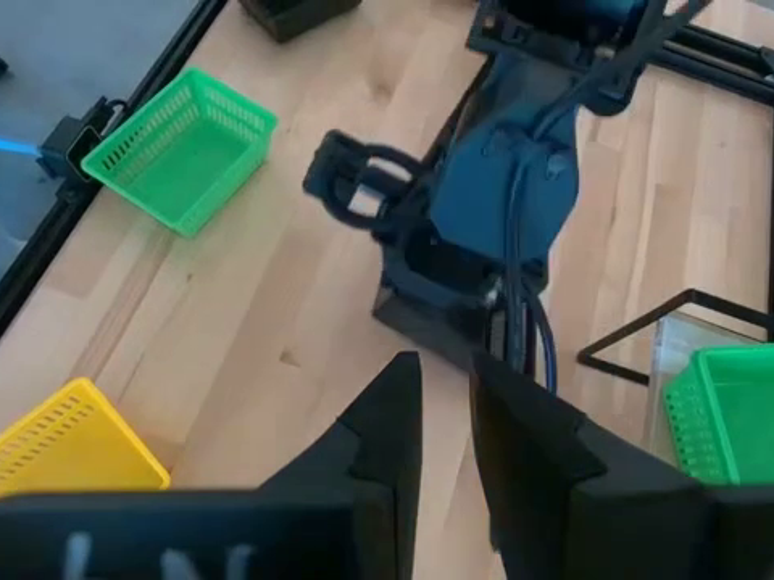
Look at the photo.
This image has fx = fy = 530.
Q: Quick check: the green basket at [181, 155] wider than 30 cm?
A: no
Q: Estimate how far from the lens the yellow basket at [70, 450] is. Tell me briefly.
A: The yellow basket at [70, 450] appears at a camera distance of 43.1 cm.
